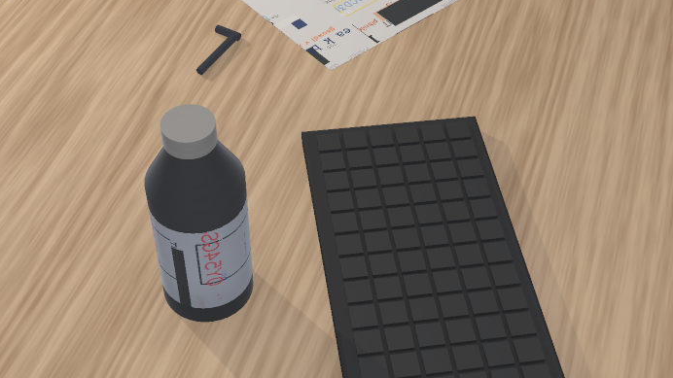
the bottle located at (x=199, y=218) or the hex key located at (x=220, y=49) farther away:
The hex key
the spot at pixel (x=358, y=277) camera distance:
64.8 centimeters
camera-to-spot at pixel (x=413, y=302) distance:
63.4 centimeters
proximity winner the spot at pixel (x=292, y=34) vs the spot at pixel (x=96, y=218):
The spot at pixel (x=96, y=218)
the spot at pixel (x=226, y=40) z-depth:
81.8 centimeters
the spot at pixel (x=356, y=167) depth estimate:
71.2 centimeters
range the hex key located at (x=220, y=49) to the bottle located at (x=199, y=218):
27.4 centimeters
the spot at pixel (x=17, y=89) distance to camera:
78.4 centimeters
